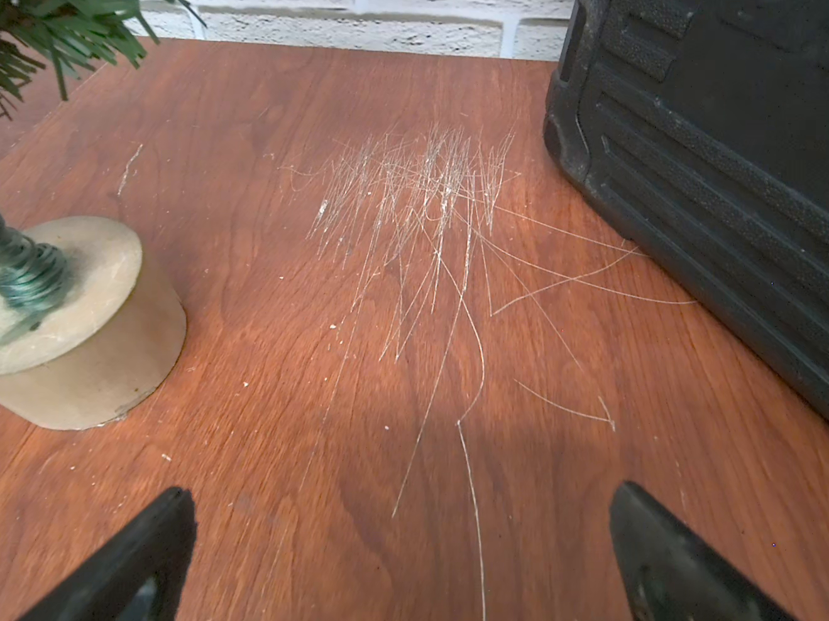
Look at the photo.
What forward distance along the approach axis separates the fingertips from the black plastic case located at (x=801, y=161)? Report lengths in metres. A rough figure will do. 0.09m
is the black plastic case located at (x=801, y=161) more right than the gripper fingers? yes
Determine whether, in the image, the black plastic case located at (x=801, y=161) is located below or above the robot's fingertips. above
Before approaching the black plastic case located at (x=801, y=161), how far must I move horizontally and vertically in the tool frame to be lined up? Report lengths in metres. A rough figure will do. right by 0.14m; up by 0.05m
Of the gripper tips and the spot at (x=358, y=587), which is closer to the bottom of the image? the spot at (x=358, y=587)
